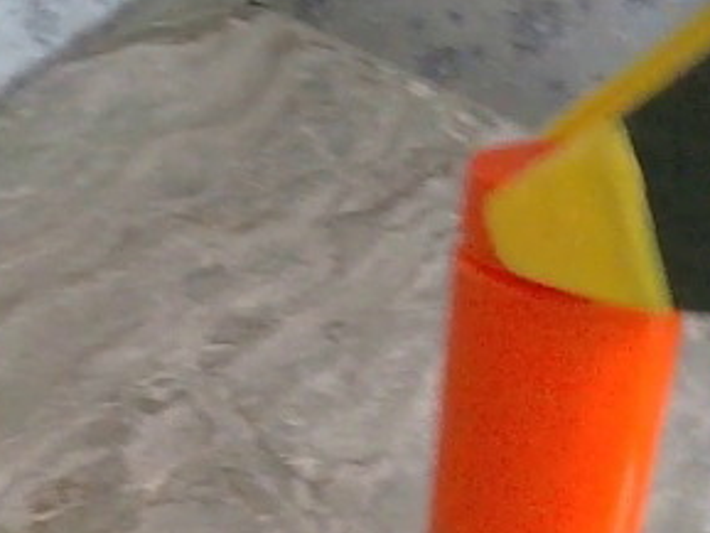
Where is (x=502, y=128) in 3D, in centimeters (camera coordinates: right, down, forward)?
(9.8, -9.2, 67.6)

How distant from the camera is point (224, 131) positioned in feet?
2.049

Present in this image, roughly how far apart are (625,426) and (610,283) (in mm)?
49

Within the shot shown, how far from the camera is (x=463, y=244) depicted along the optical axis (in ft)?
0.711

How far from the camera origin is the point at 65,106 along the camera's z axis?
0.612 metres

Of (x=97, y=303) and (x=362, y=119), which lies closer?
(x=97, y=303)

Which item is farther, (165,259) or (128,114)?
(128,114)

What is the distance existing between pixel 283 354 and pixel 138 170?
16.0cm

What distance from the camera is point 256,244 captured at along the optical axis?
1.837 ft

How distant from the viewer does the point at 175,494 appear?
1.450ft

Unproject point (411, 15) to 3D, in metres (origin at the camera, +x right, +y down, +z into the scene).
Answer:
(0.041, -0.190, 0.755)

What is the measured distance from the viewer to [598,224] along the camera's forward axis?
176 millimetres

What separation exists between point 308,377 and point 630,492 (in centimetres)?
29.3

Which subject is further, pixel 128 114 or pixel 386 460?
pixel 128 114

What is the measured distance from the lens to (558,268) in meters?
0.188

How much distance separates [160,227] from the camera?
55.6cm

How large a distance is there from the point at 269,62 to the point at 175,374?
28.0cm

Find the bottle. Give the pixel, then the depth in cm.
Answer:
[549, 450], 21.5 cm
